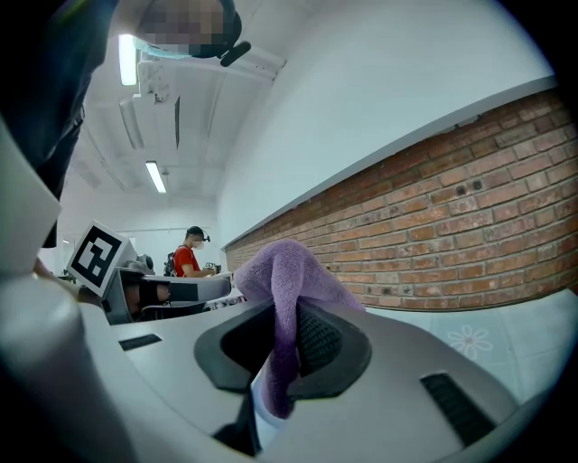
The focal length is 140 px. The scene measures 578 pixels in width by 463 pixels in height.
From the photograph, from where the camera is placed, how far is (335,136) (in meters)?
0.559

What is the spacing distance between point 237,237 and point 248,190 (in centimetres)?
79.4

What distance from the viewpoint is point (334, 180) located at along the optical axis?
25.28 inches

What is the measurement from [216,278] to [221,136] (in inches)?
100.83

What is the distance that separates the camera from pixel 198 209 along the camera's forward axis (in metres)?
3.305

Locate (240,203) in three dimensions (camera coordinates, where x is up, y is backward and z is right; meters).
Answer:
(0.349, -1.720, -0.601)

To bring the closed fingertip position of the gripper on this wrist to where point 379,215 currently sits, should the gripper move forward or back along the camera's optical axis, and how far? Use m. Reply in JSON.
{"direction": "forward", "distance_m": 0.448}

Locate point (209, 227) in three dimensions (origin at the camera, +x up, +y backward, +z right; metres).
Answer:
(0.061, -3.362, -2.039)

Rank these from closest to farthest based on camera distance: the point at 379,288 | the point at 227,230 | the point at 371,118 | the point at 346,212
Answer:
1. the point at 371,118
2. the point at 379,288
3. the point at 346,212
4. the point at 227,230

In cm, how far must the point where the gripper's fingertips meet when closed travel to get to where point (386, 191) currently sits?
65.3

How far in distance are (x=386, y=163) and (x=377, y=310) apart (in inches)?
26.50

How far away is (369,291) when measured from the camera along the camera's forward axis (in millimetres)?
586

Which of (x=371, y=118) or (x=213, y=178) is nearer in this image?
(x=371, y=118)

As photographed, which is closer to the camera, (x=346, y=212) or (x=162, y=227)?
(x=346, y=212)

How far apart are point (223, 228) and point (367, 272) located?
2.763m

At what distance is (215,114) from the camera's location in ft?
4.834

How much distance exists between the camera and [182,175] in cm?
255.3

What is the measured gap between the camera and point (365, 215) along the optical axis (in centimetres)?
61.2

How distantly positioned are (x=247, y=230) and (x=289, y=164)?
94.9 cm

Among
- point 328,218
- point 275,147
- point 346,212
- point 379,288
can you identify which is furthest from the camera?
point 275,147

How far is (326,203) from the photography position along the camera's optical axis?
31.63 inches

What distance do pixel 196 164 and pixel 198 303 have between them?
10.358ft

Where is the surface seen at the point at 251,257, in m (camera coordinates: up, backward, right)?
(-0.381, -1.838, -0.486)

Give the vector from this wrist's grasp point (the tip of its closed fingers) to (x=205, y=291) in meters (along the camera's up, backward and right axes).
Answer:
(-0.019, -0.032, -0.088)

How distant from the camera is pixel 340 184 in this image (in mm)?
713

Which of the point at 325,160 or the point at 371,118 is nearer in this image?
the point at 371,118

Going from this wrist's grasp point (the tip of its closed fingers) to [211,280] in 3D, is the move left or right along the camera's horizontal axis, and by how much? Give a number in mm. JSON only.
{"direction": "left", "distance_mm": 84}
